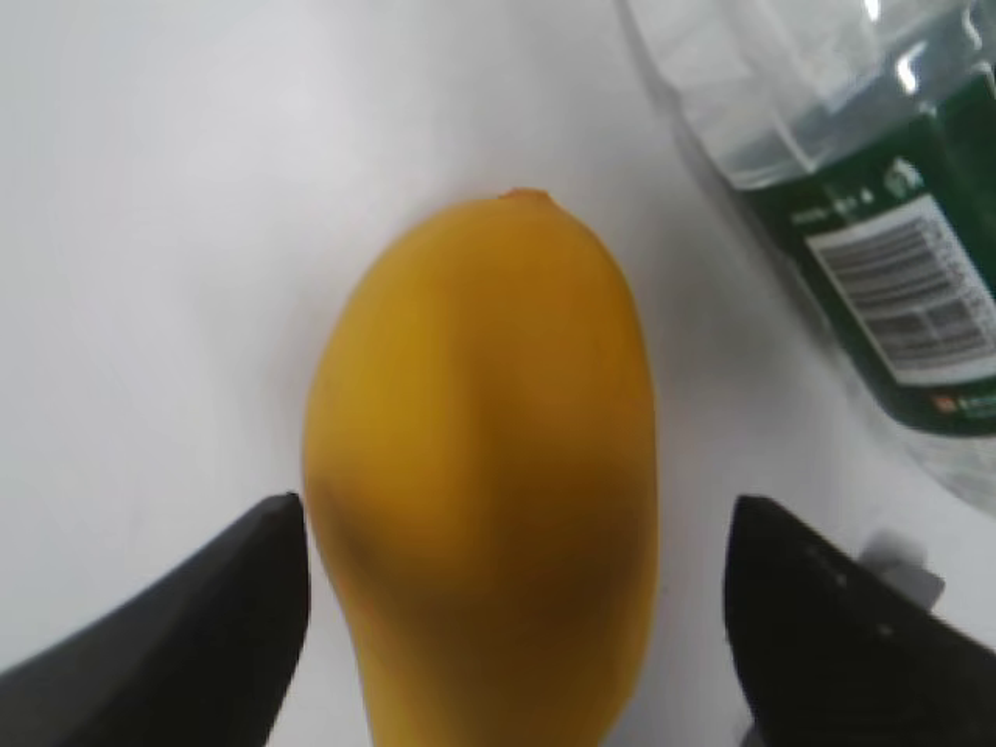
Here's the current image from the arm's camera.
Up or down in the image to point at the bottle?
Answer:
Up
My fingers vs the bottle: how far apart, left to right?
Answer:
4.7 cm to the right
How far in the gripper's pointing direction does the bottle lie beyond the fingertips?
Answer:
1.8 cm
